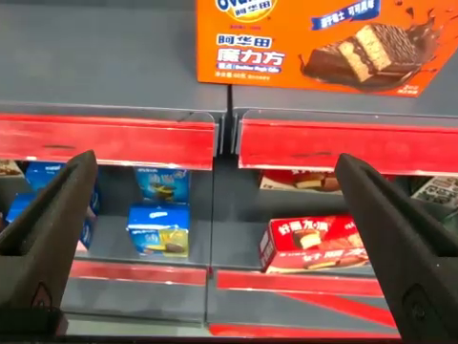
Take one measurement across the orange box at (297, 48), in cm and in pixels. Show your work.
True size ~ 18.6 cm
Opposite edges: (197, 48), (456, 48)
Size in the image = 456 - 197 = 259 px
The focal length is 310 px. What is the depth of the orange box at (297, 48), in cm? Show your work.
Depth = focal length * true size / size in the image = 310 * 18.6 / 259 = 22.3 cm
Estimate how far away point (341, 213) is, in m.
0.642
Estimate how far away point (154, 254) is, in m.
0.595
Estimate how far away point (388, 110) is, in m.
0.249
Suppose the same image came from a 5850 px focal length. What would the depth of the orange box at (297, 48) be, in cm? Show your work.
Depth = focal length * true size / size in the image = 5850 * 18.6 / 259 = 420.1 cm
